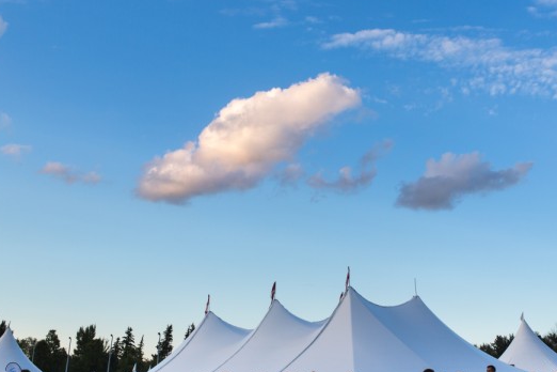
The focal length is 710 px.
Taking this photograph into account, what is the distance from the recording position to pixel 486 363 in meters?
26.7

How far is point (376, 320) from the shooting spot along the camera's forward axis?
27458mm

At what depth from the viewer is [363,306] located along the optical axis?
92.3ft

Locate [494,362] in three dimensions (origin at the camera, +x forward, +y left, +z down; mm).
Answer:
(26459, -8089, 6621)

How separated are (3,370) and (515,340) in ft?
86.4

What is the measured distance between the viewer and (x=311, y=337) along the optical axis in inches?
1140

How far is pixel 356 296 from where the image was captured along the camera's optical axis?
28.6 meters

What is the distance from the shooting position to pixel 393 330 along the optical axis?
27.4m

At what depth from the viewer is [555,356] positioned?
3628cm

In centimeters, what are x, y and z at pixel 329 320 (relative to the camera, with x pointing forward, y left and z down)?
(2778, -199, 528)

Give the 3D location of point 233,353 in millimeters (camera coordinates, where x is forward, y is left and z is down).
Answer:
(30329, 1952, 7200)

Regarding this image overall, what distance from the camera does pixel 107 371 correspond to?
78767 millimetres

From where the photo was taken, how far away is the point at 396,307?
29.9 metres
